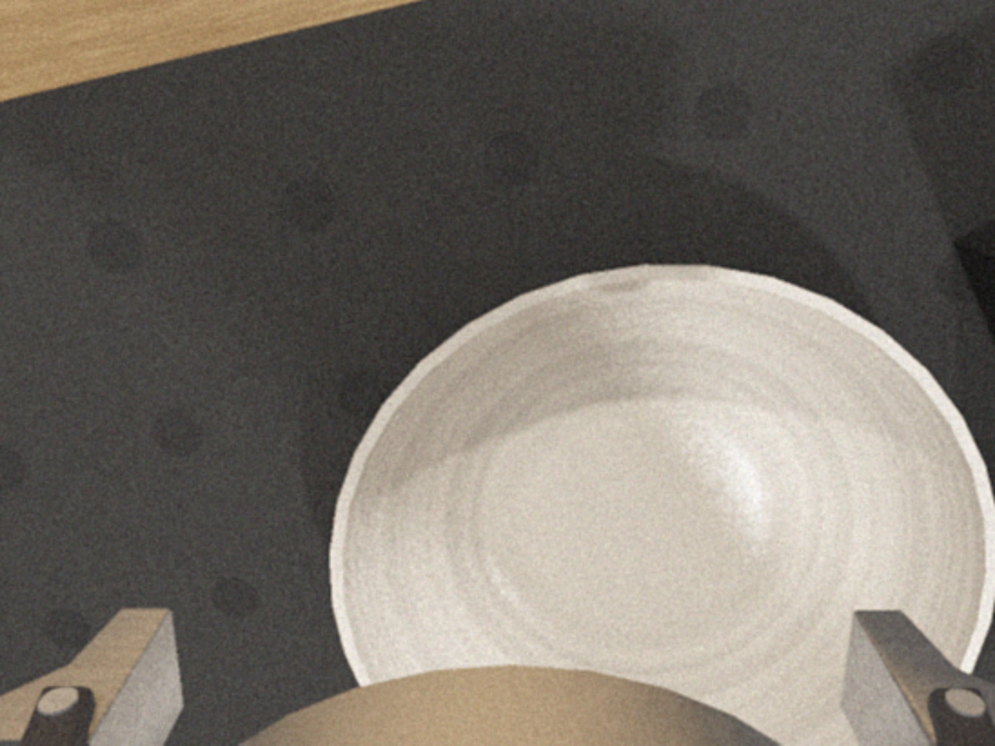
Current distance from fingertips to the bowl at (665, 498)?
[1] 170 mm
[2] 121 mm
2
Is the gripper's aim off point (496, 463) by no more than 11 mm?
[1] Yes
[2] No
2
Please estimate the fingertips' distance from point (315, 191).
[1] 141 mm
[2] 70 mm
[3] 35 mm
1
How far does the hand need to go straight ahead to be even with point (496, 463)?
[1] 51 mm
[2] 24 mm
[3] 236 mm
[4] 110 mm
4
